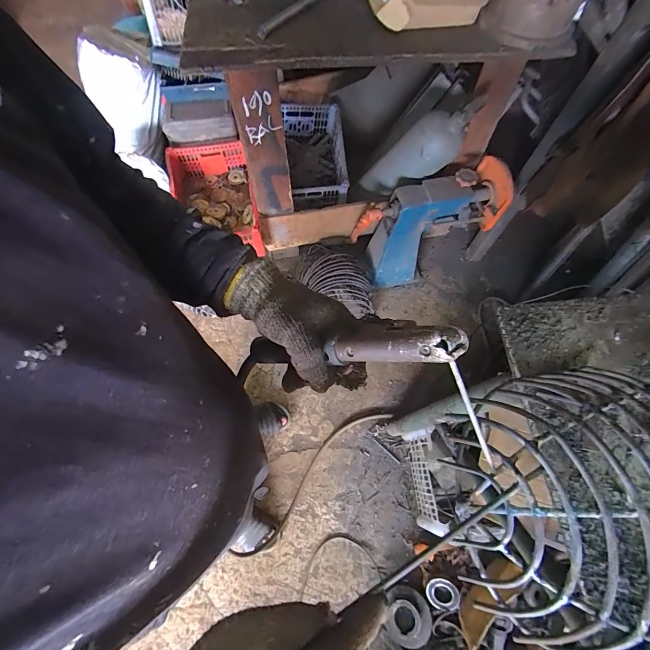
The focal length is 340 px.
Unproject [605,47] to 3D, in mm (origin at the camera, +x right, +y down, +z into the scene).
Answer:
(632, -626, 776)

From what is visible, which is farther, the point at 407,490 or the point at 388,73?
the point at 388,73

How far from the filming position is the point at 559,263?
131.2 cm

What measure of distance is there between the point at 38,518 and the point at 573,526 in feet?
1.02

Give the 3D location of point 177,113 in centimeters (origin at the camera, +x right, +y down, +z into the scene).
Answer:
(-54.1, -77.6, 126.4)

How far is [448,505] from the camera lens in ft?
3.16

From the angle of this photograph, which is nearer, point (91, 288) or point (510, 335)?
point (91, 288)

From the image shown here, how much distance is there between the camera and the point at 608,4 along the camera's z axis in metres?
0.80

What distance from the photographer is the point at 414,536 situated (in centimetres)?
107.1

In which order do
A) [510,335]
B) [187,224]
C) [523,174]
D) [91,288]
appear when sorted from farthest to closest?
1. [523,174]
2. [510,335]
3. [187,224]
4. [91,288]

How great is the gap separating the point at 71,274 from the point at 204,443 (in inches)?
5.42

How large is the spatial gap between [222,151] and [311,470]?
47.91 inches

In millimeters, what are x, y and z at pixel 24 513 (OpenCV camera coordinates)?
(-132, 83, 151)

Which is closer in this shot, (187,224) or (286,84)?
(187,224)

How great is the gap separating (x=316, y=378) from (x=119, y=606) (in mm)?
200

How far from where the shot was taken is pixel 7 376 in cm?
15.1

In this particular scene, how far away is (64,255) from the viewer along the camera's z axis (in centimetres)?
17.8

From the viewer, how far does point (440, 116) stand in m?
0.96

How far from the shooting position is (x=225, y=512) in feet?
0.90

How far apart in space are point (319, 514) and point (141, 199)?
1.08 meters

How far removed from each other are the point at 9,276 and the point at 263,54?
2.761ft

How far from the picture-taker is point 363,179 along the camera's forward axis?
1.27m

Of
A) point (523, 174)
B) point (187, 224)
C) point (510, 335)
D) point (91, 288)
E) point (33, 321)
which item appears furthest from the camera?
point (523, 174)
